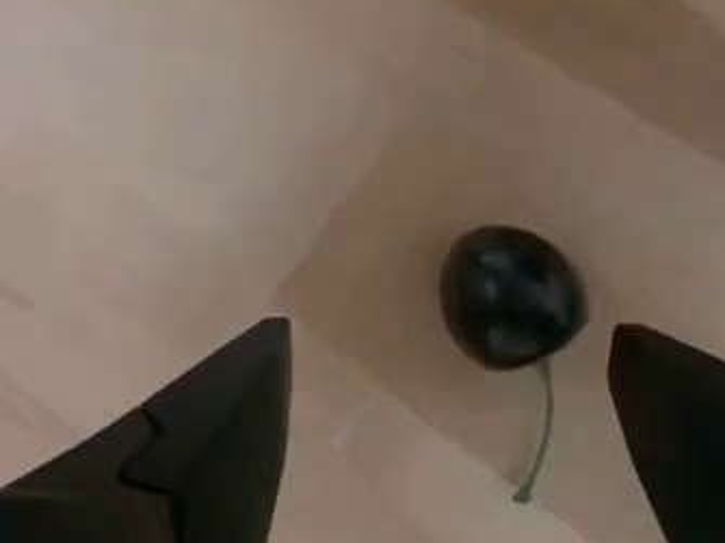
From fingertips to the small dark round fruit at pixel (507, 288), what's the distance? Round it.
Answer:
2 centimetres, roughly.
